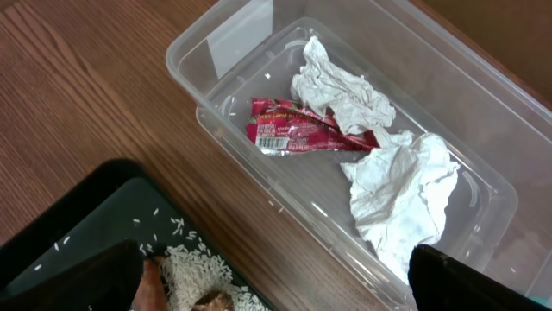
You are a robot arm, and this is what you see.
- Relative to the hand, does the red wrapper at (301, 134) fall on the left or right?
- right
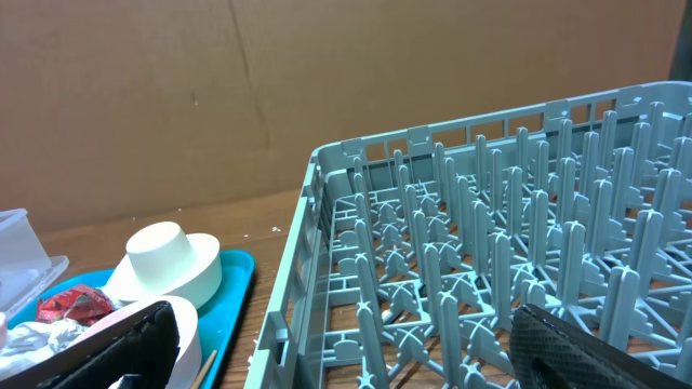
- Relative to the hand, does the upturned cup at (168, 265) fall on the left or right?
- left
